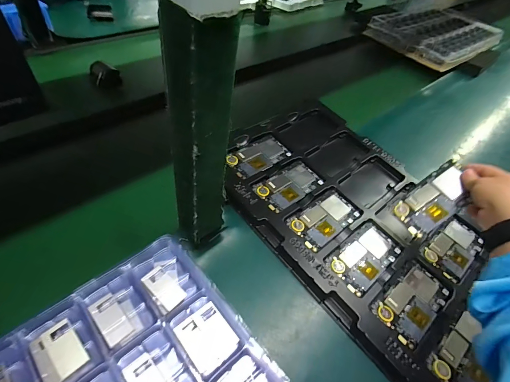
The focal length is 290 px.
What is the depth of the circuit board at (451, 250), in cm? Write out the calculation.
Edges: (474, 230), (441, 274)
True span ≈ 8.9 cm
Span in pixels = √((474 - 441)² + (274 - 230)²) = 55 px
Depth = focal length · true span / span in pixels = 290 · 8.9 / 55 = 46.9 cm
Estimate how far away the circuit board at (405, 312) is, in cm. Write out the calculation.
Edges: (435, 278), (390, 329)
True span ≈ 9.5 cm
Span in pixels = √((435 - 390)² + (329 - 278)²) = 68 px
Depth = focal length · true span / span in pixels = 290 · 9.5 / 68 = 40.5 cm
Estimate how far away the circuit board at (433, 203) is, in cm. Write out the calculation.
Edges: (398, 219), (461, 171)
True span ≈ 12.1 cm
Span in pixels = √((461 - 398)² + (219 - 171)²) = 79 px
Depth = focal length · true span / span in pixels = 290 · 12.1 / 79 = 44.4 cm
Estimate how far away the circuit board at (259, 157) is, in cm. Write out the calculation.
Edges: (235, 172), (285, 146)
True span ≈ 10.2 cm
Span in pixels = √((285 - 235)² + (172 - 146)²) = 56 px
Depth = focal length · true span / span in pixels = 290 · 10.2 / 56 = 52.8 cm
